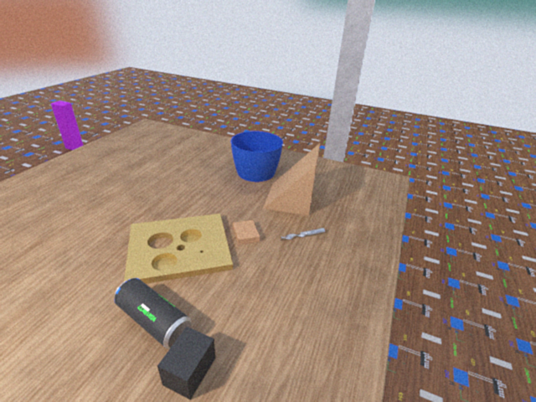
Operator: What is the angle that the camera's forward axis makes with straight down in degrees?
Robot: 56°
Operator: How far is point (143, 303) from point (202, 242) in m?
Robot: 0.199m
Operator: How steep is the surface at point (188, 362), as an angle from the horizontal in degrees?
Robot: 0°
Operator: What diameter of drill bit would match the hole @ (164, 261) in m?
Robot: 0.049m
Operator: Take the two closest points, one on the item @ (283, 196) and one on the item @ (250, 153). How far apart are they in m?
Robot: 0.023m
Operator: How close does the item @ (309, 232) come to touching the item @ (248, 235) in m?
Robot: 0.047m
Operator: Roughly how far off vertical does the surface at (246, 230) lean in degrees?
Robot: 90°
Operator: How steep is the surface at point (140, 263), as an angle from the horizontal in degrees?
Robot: 0°
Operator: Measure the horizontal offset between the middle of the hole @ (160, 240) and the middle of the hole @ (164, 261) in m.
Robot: 0.066m
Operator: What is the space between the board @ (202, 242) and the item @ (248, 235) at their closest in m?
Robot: 0.022m
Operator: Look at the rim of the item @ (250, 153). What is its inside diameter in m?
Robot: 0.143m
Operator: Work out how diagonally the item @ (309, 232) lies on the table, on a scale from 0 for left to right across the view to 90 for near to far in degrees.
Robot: 19°
